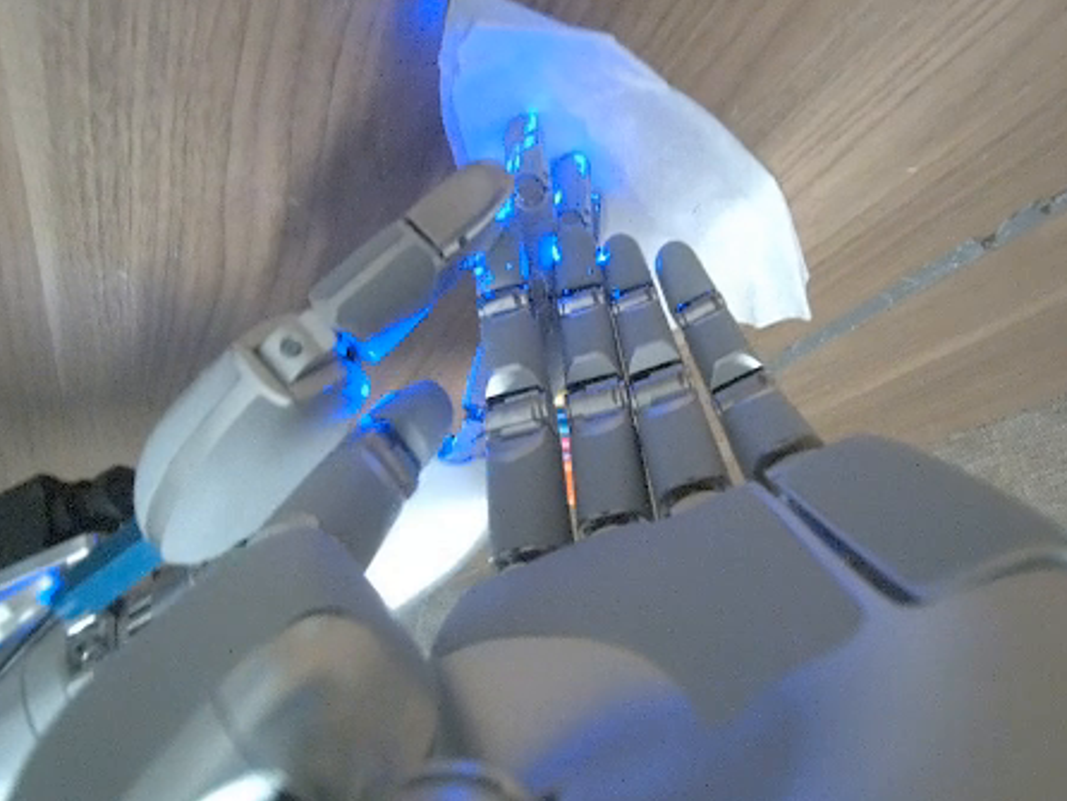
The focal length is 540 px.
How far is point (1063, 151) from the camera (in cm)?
21.6
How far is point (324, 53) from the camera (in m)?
0.162
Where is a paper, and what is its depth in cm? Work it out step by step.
Pixel: (683, 182)
Opposite edges: (440, 46), (800, 249)
Size in pixels = √((800 − 440)² + (249 − 46)²) = 413 px
True size ≈ 15.5 cm
Depth = focal length × true size / size in pixels = 540 × 15.5 / 413 = 20.3 cm
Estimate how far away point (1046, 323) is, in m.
0.330
